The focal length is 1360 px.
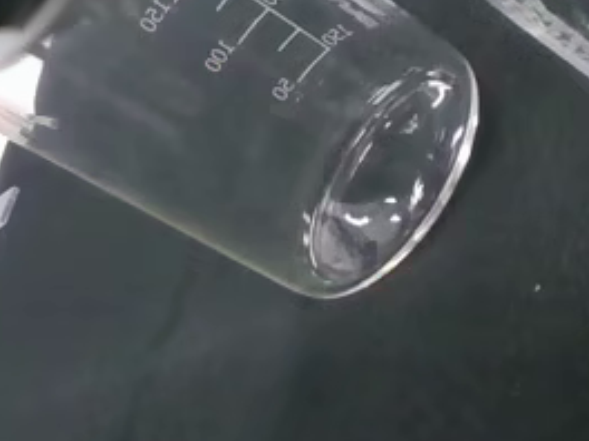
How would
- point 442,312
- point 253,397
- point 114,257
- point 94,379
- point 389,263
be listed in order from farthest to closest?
1. point 114,257
2. point 94,379
3. point 253,397
4. point 389,263
5. point 442,312

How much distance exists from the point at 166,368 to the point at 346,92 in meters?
0.088

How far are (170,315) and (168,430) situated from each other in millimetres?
42

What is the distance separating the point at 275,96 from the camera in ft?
1.010

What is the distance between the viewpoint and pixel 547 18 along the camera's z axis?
19.0 centimetres

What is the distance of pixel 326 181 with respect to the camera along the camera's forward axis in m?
0.312

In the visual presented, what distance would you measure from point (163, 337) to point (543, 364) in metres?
0.158

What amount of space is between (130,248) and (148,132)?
5.31 inches

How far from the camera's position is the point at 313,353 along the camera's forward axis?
0.285 meters

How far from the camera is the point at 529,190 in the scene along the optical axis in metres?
0.246

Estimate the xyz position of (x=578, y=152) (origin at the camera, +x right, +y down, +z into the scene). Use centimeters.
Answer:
(5.0, -1.2, 23.9)

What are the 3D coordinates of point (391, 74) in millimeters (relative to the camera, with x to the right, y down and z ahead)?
(21, -32, 299)

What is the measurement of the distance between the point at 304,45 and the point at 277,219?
4.0cm

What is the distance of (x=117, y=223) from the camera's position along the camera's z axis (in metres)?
0.432

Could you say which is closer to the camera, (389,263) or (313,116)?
(389,263)

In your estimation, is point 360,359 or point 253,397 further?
point 253,397

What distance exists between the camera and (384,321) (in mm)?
266

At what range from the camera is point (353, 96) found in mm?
310

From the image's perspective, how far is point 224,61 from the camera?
0.997ft

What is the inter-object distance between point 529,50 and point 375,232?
49 mm

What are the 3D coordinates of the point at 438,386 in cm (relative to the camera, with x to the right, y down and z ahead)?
(2.6, 3.0, 24.0)

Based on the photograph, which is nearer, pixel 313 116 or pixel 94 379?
pixel 313 116

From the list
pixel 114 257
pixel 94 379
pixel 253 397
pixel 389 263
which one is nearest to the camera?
pixel 389 263
